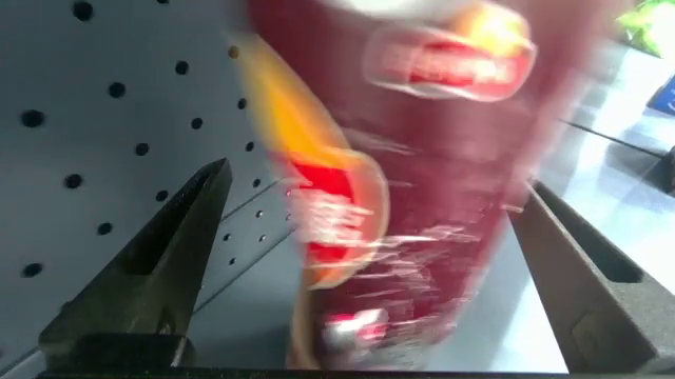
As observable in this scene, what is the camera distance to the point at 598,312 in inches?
2.94

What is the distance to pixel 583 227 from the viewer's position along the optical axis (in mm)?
87

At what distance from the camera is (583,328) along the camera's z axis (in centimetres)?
8.0

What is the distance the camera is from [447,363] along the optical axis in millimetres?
187

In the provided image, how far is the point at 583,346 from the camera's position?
0.262 ft

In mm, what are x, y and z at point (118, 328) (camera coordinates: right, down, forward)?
(-41, 26, 63)

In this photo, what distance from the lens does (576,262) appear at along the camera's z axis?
0.268 feet

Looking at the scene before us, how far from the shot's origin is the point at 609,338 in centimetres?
7.2

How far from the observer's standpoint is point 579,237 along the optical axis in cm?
8.6

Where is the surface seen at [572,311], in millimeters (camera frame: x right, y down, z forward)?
(58, 29, 84)

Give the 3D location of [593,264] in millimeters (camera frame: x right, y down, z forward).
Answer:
(58, 17, 78)

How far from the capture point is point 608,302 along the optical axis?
0.07 m
